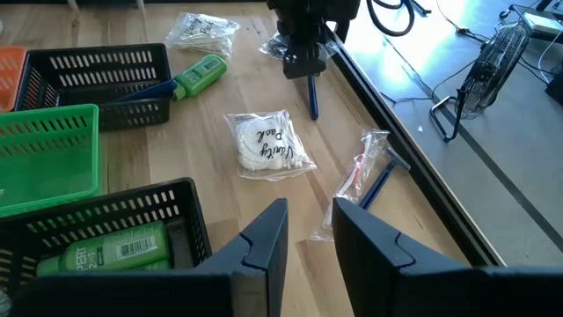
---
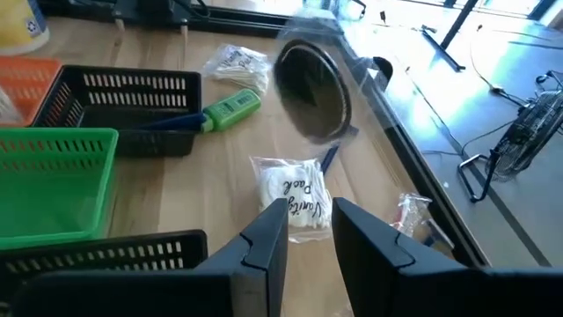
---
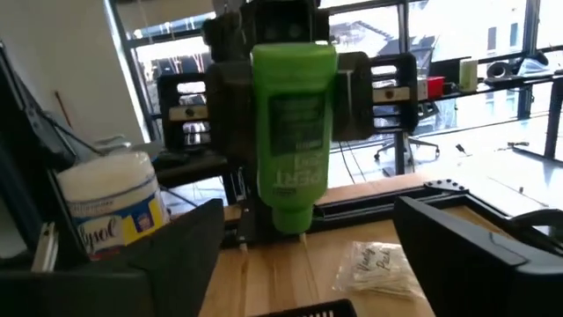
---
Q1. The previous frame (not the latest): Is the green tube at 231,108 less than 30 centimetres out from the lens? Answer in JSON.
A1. {"value": false}

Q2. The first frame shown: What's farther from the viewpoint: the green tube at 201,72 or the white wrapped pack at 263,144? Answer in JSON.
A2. {"value": "green tube"}

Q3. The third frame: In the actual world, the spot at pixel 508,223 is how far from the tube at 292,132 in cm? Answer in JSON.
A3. {"value_cm": 46.9}

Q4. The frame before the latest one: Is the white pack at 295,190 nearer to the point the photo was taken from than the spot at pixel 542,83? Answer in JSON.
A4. {"value": true}

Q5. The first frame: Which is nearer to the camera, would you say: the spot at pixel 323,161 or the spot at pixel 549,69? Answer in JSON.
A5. {"value": "spot at pixel 323,161"}

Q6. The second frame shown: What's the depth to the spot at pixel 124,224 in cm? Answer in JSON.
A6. {"value_cm": 27.4}

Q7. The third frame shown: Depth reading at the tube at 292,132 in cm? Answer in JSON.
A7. {"value_cm": 12.7}

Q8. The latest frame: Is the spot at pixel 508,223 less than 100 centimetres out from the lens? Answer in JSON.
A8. {"value": true}

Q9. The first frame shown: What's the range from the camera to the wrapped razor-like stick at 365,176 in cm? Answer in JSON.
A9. {"value_cm": 36.5}

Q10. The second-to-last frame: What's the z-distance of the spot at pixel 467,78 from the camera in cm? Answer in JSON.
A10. {"value_cm": 260.8}

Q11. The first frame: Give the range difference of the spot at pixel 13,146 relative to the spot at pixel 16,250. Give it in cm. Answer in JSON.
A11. {"value_cm": 6.7}

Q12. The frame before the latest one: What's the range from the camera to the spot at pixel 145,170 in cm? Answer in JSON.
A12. {"value_cm": 31.7}

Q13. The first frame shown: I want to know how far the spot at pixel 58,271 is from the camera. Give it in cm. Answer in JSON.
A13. {"value_cm": 23.2}

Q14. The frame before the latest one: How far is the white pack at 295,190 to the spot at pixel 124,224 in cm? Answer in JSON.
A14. {"value_cm": 17.2}

